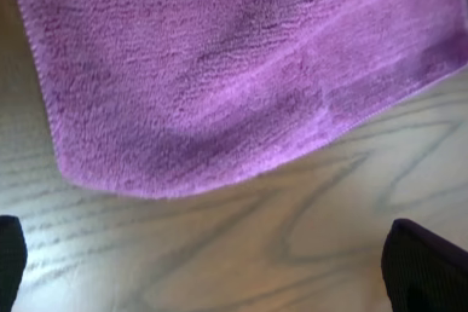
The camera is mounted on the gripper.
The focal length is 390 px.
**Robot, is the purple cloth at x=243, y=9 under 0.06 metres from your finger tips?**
no

